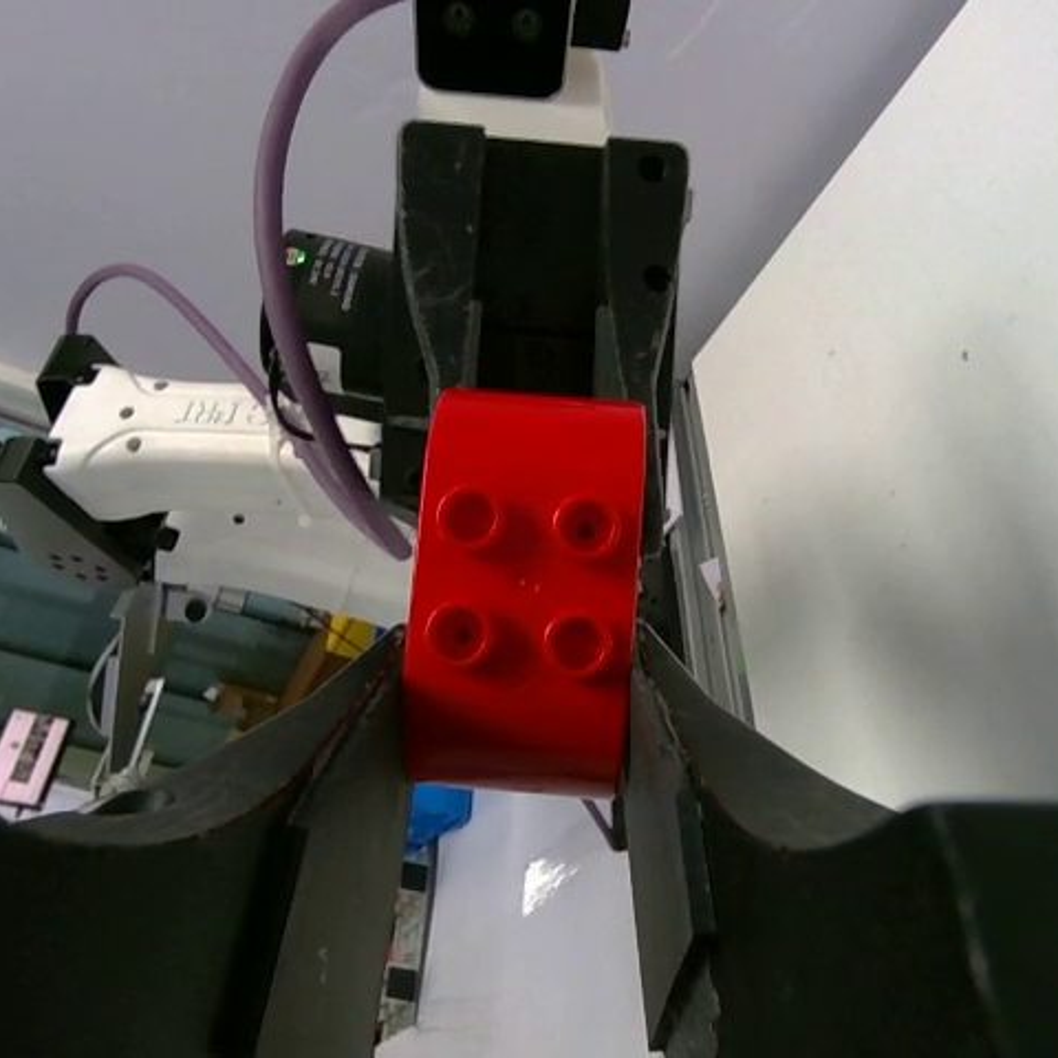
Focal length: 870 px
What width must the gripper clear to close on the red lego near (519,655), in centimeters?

3.2 cm

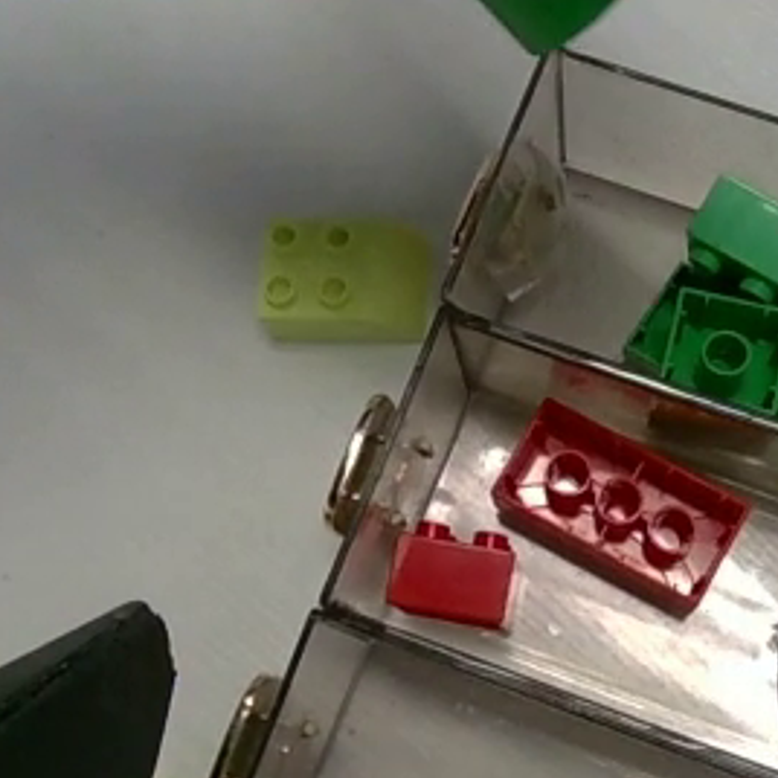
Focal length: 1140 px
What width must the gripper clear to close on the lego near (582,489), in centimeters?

3.6 cm

